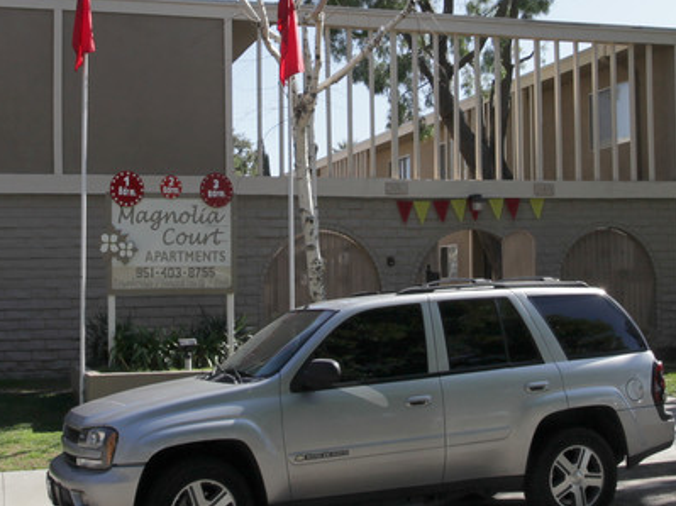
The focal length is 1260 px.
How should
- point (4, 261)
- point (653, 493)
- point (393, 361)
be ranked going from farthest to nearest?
1. point (4, 261)
2. point (653, 493)
3. point (393, 361)

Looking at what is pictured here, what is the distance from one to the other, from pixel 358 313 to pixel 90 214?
10493mm

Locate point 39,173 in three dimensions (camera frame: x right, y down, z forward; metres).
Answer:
(-4.36, -1.17, 18.13)

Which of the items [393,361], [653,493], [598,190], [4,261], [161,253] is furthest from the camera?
[598,190]

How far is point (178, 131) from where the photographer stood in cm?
1884

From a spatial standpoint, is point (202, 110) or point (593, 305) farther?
point (202, 110)

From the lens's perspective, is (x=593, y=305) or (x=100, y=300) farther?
(x=100, y=300)

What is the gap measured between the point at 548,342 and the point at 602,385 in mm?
472

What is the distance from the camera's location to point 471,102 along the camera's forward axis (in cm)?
2924

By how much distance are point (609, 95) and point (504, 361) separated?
51.1 feet

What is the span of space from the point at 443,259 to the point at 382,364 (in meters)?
17.1

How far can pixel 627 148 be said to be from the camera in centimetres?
2302

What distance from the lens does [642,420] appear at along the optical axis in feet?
29.8

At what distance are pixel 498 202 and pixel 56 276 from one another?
7366mm

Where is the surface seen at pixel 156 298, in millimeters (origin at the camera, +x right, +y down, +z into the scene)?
(-2719, 671, 18790)

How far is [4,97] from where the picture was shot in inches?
708

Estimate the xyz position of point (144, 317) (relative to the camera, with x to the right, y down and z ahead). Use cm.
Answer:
(-288, 95, 1873)

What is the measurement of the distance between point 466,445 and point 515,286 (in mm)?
1332

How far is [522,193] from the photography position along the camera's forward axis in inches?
828

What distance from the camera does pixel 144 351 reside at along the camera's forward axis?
15422 millimetres

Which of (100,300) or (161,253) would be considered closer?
(161,253)

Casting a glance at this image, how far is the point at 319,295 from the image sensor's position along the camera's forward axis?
53.4 ft

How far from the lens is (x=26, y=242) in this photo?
18.2 meters
